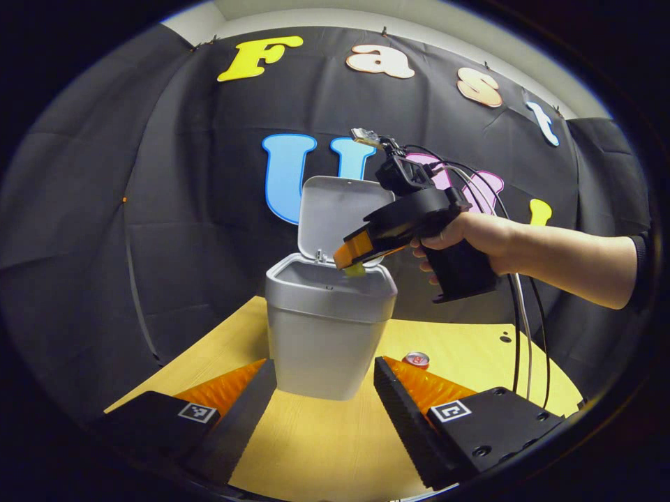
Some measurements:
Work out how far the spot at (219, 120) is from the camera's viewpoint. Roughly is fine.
~56 cm
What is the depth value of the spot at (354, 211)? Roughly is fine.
~46 cm
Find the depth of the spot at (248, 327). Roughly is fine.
~58 cm
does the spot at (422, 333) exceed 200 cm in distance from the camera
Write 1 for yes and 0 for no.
0
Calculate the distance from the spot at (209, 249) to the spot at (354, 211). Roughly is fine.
~56 cm
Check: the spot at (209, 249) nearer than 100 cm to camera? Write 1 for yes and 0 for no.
1
